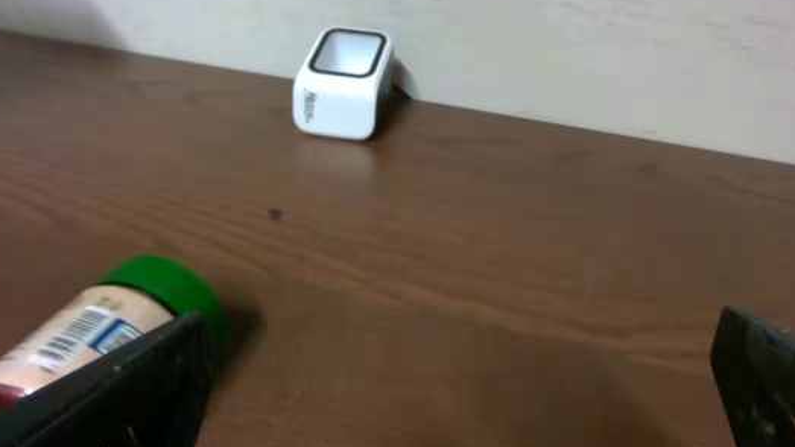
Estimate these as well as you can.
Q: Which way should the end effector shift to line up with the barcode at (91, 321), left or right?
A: left
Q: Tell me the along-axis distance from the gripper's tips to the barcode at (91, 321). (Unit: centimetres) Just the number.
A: 9.4
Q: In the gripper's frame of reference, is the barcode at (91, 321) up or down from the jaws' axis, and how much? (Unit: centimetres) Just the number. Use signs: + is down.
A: 7.5
